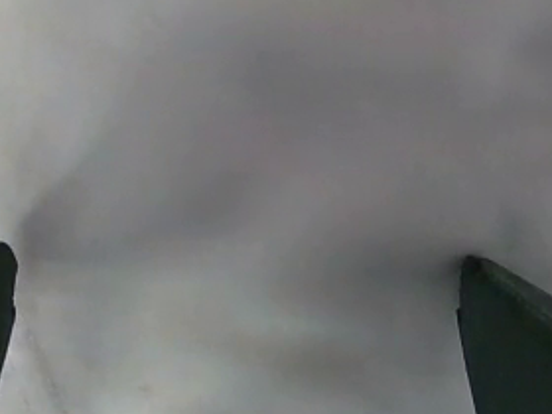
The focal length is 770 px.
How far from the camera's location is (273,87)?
5.56 inches

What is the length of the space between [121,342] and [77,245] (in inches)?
0.92

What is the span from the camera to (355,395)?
0.530ft

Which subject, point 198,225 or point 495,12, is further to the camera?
point 198,225

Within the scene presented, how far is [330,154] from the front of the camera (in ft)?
0.473

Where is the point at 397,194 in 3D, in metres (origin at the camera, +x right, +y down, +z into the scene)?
(0.023, -0.002, 0.145)

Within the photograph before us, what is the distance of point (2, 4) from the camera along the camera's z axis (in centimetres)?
14.4

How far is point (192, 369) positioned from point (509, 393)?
0.233 ft

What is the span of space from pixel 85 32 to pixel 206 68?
2.4cm

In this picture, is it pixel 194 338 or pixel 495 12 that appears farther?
pixel 194 338

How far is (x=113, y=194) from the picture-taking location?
152 millimetres

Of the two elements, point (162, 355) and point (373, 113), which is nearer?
point (373, 113)

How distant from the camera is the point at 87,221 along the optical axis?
155 millimetres

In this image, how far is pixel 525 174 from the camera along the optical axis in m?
0.141

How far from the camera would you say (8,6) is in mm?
144

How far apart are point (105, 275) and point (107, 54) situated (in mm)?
46

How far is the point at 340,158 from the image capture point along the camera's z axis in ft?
0.473

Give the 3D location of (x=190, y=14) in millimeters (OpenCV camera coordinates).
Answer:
(-16, -35, 139)

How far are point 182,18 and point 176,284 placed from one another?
5.4cm

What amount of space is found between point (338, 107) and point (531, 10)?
3.7cm

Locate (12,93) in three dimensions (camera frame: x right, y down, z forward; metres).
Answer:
(-0.051, -0.022, 0.148)
